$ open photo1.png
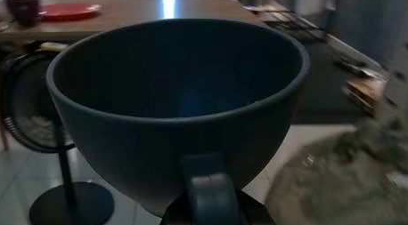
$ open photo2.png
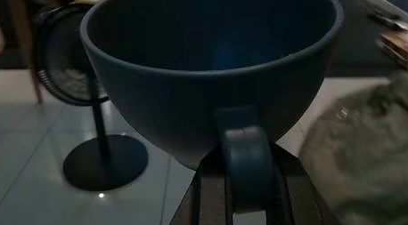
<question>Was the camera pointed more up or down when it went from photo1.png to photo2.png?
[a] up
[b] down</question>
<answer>b</answer>
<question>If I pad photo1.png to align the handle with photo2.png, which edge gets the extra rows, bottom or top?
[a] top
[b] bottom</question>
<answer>b</answer>
